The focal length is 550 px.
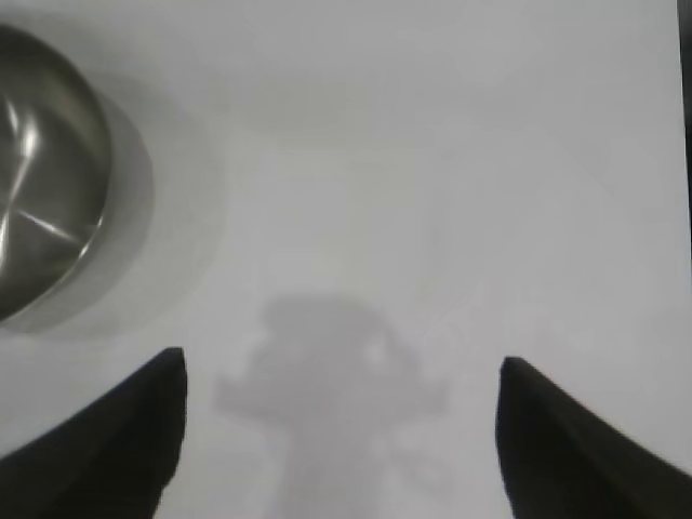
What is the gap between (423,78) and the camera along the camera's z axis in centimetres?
48.4

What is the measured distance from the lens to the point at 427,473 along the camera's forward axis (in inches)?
16.23

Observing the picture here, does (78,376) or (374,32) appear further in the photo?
(374,32)

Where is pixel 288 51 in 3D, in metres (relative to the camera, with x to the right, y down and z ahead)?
(-0.053, -0.171, 0.485)

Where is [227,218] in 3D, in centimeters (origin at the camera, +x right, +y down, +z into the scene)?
(-9.8, -2.3, 44.8)

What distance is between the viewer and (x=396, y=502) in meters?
0.407

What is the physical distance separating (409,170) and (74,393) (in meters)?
0.311

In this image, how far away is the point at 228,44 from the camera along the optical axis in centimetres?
48.3

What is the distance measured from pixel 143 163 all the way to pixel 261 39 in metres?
0.149

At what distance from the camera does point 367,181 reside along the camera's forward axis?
461 millimetres

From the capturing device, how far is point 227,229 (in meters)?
0.446

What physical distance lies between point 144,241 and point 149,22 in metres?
0.196

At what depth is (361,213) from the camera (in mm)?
454

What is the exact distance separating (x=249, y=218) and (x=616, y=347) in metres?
0.308

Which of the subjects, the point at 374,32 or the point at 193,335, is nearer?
the point at 193,335

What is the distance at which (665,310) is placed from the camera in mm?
448

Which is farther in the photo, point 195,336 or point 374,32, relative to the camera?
point 374,32

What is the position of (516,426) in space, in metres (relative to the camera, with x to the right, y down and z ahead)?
(0.033, 0.035, 0.110)

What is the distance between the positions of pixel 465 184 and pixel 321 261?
0.449 ft

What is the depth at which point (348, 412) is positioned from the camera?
0.419 meters

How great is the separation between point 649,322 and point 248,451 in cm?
32.7
